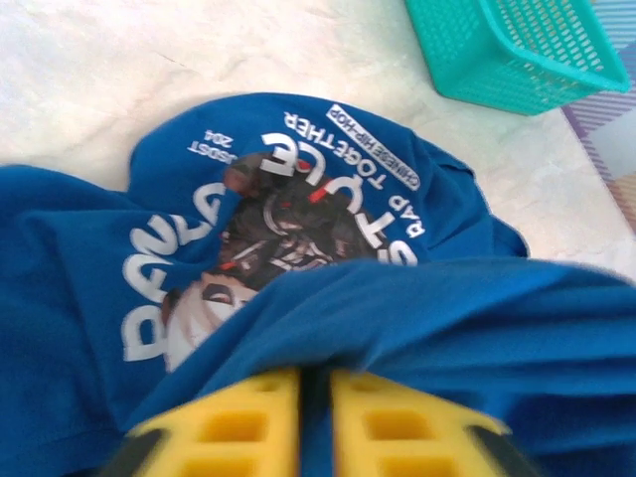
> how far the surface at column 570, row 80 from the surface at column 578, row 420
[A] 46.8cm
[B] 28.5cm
A
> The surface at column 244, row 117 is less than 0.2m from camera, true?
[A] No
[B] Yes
A
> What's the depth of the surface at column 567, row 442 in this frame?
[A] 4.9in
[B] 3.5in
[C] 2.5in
B
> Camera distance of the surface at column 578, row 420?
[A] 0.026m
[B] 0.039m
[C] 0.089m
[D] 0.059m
C
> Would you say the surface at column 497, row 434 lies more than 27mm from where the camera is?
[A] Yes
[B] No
A
